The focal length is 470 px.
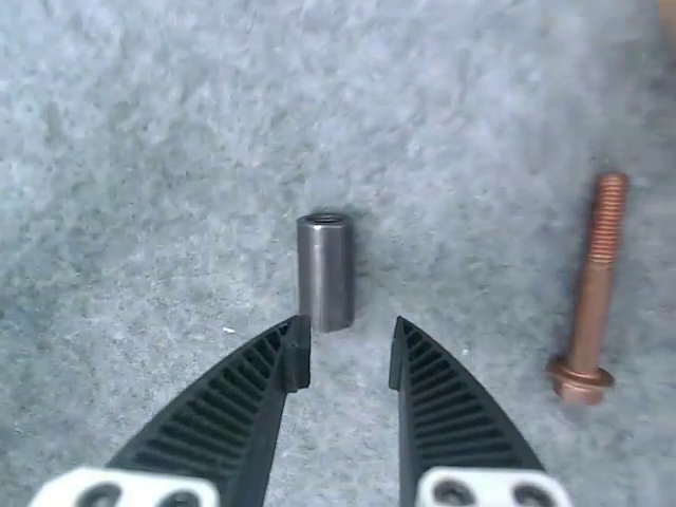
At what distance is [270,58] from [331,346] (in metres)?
0.095

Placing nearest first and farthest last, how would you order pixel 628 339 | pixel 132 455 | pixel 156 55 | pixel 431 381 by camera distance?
pixel 132 455 → pixel 431 381 → pixel 156 55 → pixel 628 339

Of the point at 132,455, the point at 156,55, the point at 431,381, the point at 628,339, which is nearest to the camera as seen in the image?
the point at 132,455

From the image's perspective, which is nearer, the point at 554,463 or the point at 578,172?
the point at 578,172

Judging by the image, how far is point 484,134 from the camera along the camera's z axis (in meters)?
0.149

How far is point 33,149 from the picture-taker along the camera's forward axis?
0.482 feet

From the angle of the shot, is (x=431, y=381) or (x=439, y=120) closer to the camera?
(x=431, y=381)

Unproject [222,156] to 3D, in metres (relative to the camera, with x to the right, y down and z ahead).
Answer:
(-0.039, -0.030, 0.148)

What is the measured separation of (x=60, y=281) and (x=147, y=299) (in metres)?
0.028

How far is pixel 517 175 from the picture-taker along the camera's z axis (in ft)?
0.499

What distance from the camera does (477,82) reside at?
14.5 centimetres

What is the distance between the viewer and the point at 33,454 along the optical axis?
0.174 m

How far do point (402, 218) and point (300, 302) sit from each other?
0.140 feet

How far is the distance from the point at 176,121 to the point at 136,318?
0.219 feet

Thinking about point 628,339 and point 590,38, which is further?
point 628,339

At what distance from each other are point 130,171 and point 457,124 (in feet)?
0.337

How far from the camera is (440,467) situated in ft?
0.267

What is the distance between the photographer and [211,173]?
149mm

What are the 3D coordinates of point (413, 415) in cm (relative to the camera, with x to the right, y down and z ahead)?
(1.3, 3.2, 9.5)

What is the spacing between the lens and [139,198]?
0.151 m

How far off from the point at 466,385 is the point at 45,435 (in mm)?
156

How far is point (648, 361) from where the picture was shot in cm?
16.9

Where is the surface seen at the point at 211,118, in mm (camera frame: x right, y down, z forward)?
(-42, -41, 145)
